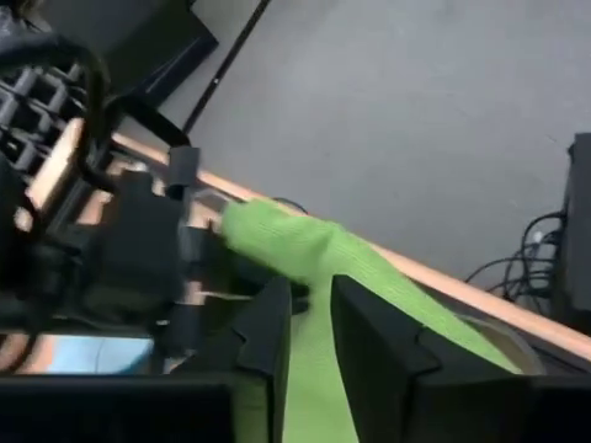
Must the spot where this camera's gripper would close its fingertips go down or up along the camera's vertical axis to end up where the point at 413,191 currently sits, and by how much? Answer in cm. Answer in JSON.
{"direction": "up", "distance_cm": 11.2}

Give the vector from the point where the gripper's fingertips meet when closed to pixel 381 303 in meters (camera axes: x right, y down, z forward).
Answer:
(0.015, -0.001, -0.022)

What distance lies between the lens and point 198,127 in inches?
75.16

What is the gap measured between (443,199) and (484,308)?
3.257ft

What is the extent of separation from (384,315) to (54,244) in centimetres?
19.1

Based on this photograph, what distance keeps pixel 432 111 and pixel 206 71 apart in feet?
3.990

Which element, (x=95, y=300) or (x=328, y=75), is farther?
(x=328, y=75)

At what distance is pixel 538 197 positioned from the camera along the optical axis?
109.0 centimetres

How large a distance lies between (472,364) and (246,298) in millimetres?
197

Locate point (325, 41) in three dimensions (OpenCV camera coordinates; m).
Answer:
(0.126, -0.770, 1.716)

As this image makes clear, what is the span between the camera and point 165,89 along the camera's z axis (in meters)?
2.068

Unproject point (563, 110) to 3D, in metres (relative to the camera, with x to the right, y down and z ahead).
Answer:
(0.739, -0.308, 1.149)

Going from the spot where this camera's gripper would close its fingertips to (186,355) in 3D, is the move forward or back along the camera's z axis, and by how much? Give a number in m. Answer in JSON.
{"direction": "forward", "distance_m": 0.101}

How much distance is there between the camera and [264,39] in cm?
191.1

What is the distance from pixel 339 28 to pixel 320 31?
0.091 meters

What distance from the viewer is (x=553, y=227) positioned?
74.7 cm

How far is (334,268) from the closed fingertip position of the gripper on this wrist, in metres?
0.137

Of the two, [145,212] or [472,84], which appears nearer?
[145,212]

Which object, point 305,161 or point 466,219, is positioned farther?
point 305,161

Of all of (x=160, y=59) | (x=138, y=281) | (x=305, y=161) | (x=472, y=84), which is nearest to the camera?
(x=138, y=281)

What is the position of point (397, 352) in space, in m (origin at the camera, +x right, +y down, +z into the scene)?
(0.016, 0.021, 0.066)

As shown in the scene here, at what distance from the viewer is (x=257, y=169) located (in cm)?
162.5

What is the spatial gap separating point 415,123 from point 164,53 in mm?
1364

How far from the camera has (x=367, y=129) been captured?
1445mm

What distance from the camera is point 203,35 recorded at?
207.7 centimetres

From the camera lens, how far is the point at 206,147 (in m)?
1.824

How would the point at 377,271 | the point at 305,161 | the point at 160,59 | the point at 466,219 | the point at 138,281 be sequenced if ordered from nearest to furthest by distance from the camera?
the point at 138,281 → the point at 377,271 → the point at 466,219 → the point at 305,161 → the point at 160,59
